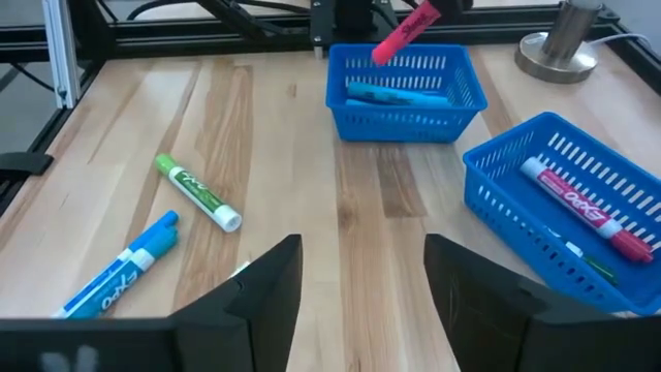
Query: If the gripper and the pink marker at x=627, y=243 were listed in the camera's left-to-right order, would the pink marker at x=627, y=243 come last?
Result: yes
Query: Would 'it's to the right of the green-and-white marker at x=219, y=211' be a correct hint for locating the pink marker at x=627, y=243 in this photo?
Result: yes
